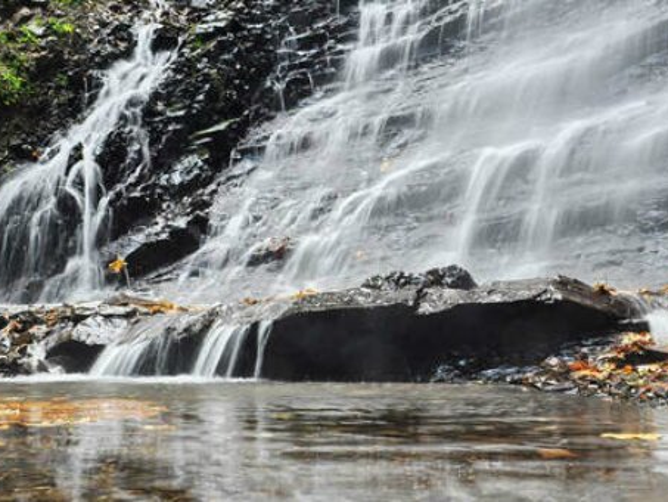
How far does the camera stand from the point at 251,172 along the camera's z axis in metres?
19.2

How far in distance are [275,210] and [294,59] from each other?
8.49 metres

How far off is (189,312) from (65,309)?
8.05ft

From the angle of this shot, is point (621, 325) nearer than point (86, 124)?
Yes

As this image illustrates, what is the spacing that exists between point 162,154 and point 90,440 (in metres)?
18.0

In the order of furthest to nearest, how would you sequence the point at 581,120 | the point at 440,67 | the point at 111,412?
1. the point at 440,67
2. the point at 581,120
3. the point at 111,412

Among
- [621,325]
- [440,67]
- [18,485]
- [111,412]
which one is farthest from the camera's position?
[440,67]

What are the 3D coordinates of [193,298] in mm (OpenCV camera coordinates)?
(-2775, 952, 14897)

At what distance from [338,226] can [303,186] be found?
2.46m

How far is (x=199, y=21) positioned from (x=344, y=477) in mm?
24513

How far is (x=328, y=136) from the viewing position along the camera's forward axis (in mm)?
18965

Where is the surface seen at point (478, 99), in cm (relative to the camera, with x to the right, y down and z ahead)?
(343, -359, 1750)

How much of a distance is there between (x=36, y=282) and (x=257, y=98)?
8.58 meters

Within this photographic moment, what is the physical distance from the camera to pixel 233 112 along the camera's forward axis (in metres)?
22.1

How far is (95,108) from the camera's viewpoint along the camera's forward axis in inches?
874

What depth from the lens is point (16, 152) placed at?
21.0 m

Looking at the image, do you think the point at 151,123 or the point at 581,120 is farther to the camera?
the point at 151,123

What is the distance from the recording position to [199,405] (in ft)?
17.1

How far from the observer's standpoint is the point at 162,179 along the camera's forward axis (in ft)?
65.3

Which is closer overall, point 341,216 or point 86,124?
point 341,216

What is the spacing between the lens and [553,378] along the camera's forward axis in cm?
655

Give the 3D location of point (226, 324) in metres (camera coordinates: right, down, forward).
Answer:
(-1.31, 0.89, 9.13)

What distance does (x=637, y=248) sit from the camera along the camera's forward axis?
11.2 metres
